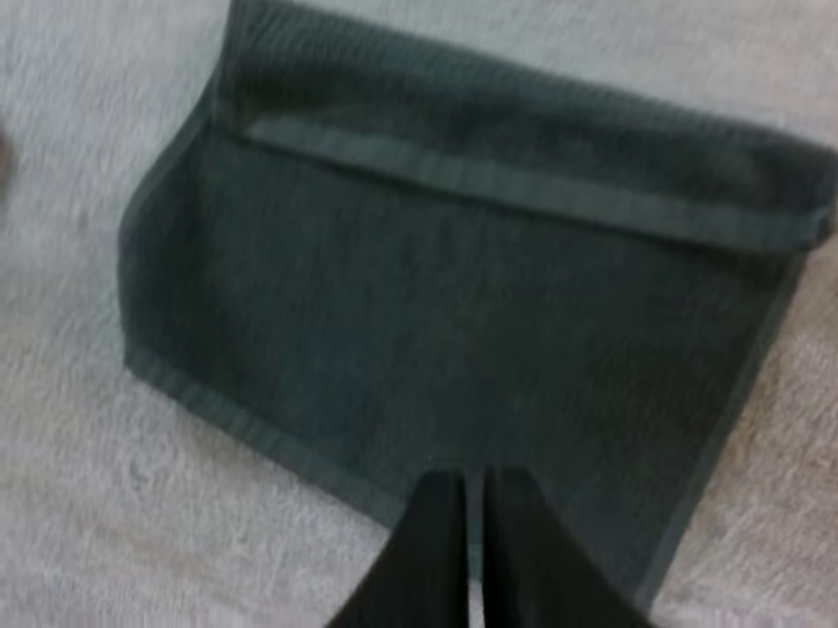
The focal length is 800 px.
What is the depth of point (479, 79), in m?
0.362
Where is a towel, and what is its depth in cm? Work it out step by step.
Position in the image: (458, 301)
Opposite edges: (141, 186), (751, 382)
Span in pixels = sqrt((751 - 141)^2 + (382 - 186)^2) = 641 px
True span: about 29.5 cm
Distance from the camera = focal length * true span / span in pixels = 800 * 29.5 / 641 = 36.8 cm
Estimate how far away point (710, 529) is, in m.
0.322
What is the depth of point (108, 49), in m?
0.410
